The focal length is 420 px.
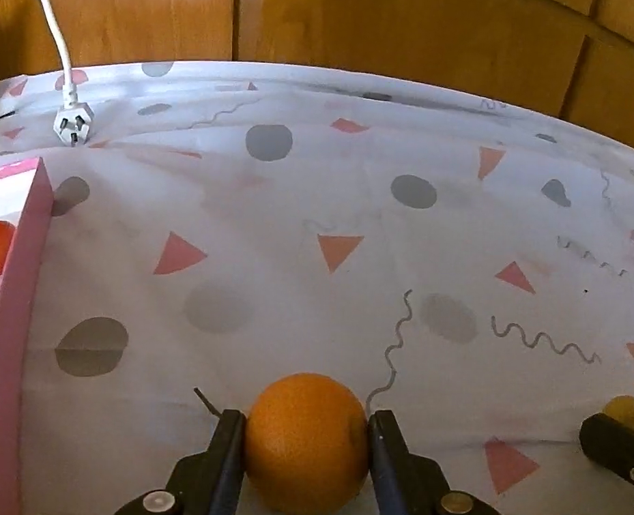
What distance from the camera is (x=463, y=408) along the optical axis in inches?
5.73

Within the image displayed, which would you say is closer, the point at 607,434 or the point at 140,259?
the point at 607,434

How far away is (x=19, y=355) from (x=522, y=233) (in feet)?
0.93

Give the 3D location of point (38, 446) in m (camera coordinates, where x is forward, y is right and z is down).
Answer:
(0.105, -0.092, 0.059)

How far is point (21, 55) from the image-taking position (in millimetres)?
332

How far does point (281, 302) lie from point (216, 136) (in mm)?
144

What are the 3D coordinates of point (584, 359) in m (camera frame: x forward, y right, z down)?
(0.175, 0.135, 0.047)

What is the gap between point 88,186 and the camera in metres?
0.22

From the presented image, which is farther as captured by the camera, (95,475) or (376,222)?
(376,222)

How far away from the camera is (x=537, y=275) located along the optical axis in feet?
0.73

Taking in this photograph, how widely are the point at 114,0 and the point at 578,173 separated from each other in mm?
460

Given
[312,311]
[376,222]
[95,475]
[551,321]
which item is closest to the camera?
[95,475]

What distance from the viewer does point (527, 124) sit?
1.347ft

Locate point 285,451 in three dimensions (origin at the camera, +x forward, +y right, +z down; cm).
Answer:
(9.5, -0.8, 4.8)

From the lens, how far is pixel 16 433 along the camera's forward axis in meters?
0.10

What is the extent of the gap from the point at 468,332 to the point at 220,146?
18.7cm

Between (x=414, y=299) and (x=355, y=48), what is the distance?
30.4cm

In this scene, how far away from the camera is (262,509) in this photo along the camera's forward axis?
0.11 meters

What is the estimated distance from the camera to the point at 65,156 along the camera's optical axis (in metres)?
0.23

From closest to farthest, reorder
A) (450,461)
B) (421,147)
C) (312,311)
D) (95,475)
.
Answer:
1. (95,475)
2. (450,461)
3. (312,311)
4. (421,147)

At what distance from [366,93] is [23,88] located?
0.35m

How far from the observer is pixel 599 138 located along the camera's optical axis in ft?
1.41

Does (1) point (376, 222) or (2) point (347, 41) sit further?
(2) point (347, 41)
